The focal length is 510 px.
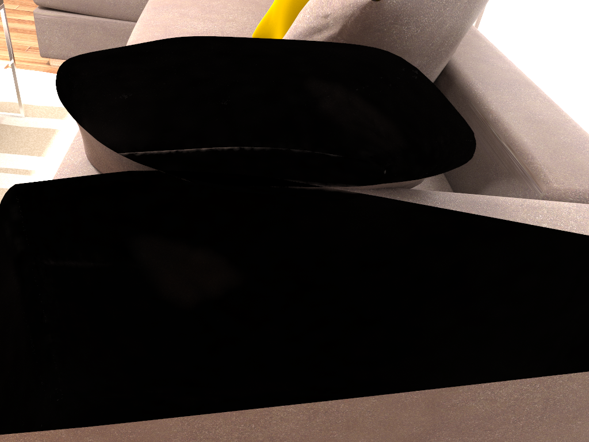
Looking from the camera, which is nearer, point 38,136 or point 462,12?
point 462,12

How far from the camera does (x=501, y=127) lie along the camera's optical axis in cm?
118

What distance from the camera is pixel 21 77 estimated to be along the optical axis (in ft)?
8.60

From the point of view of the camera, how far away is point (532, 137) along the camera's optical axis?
1.15 metres

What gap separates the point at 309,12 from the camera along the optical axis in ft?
3.63

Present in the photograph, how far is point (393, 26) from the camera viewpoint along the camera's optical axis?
995mm

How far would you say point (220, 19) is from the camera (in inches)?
80.2

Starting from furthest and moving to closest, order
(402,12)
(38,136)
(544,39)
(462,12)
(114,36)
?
(114,36), (38,136), (544,39), (462,12), (402,12)

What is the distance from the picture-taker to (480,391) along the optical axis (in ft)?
2.89

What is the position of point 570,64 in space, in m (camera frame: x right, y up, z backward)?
(0.92, 0.52, -1.70)

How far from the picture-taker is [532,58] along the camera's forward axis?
192 cm

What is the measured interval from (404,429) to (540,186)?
1.77 feet

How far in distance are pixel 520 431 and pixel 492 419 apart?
83mm

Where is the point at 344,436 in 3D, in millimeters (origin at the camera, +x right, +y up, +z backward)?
(93, -398, -943)

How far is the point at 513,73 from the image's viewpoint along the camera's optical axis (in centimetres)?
148

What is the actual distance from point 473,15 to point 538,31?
87 centimetres

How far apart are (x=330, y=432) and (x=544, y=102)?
1.00 meters

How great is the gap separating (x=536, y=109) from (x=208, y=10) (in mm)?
1389

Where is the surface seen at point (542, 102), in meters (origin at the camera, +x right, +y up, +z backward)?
(0.65, 0.31, -1.33)

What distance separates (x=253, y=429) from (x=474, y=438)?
1.40 ft

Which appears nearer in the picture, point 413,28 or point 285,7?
point 413,28

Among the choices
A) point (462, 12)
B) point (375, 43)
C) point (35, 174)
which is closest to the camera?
point (375, 43)
